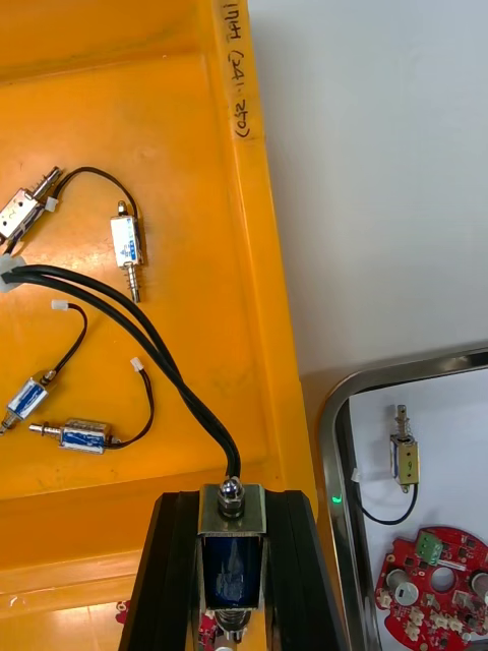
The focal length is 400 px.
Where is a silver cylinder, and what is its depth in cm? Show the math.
Position in the image: (401, 584)
Edge pixels: (392, 592), (411, 583)
Apparent size = sqrt((411 - 392)**2 + (592 - 583)**2) = 21 px
Physical size ~ 1.4 cm
Distance = focal length * physical size / apparent size = 400 * 1.4 / 21 = 26.7 cm
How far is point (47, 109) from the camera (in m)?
0.244
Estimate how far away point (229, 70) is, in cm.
17.9
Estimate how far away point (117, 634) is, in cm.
29.2
